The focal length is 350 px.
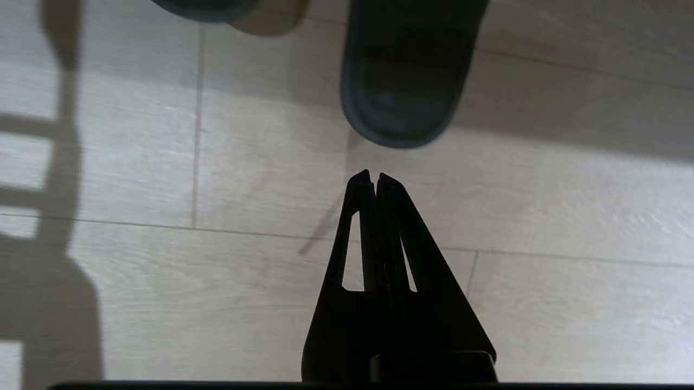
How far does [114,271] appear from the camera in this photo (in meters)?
0.320

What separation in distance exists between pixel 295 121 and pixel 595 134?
1.013 ft

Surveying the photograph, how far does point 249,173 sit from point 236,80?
0.081m

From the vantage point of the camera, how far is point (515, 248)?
0.380 metres

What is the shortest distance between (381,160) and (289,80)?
4.33 inches

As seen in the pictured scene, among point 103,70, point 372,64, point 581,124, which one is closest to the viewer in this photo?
point 372,64

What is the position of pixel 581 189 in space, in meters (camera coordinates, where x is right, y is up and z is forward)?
(0.253, 0.006, 0.374)

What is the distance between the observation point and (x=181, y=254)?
0.326 metres

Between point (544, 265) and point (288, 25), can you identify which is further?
point (544, 265)

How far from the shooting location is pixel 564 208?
377mm

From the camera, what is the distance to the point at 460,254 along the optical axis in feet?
1.216

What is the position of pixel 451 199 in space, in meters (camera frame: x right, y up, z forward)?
(0.105, -0.003, 0.353)

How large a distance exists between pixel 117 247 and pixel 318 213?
0.185m

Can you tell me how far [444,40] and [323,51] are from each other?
0.125m

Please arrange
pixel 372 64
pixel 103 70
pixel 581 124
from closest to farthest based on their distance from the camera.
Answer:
pixel 372 64, pixel 103 70, pixel 581 124

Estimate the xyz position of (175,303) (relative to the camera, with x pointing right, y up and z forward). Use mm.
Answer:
(-167, -104, 337)

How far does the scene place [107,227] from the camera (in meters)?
0.309

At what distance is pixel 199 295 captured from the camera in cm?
33.9

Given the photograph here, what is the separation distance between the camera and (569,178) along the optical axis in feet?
1.209

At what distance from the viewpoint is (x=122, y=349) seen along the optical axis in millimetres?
340

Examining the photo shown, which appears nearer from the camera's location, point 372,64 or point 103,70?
point 372,64

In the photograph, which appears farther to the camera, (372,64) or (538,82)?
(538,82)

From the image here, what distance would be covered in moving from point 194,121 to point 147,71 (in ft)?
0.170
